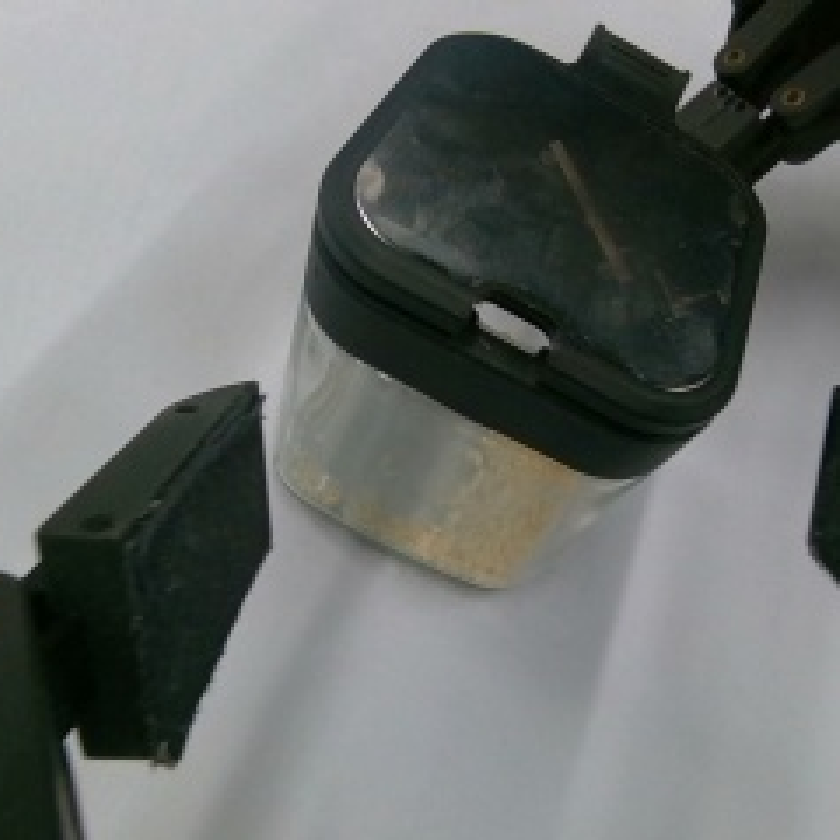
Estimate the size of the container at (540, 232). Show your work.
True size: about 11.3 cm
Edges: (476, 581), (568, 65)
Size in the image = sqrt((568 - 476)^2 + (581 - 65)^2) = 524 px
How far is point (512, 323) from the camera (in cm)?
12.0
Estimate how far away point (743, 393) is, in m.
0.245
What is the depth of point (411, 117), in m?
0.132
